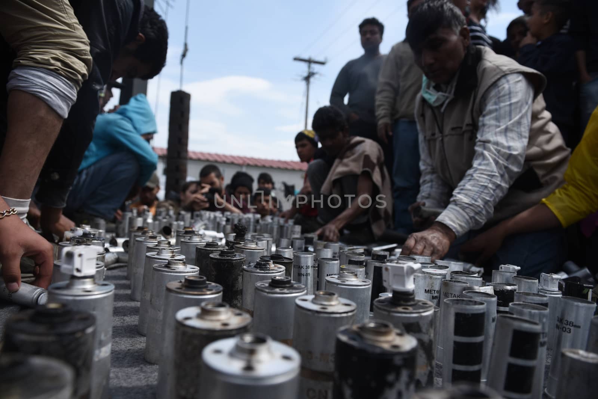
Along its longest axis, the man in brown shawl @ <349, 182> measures 74 cm.
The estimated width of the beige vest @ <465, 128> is 52 cm.
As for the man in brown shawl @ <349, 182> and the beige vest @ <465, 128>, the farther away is the man in brown shawl.
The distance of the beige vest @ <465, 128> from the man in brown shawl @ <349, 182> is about 82 cm.
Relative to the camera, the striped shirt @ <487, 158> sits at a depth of 165 cm.
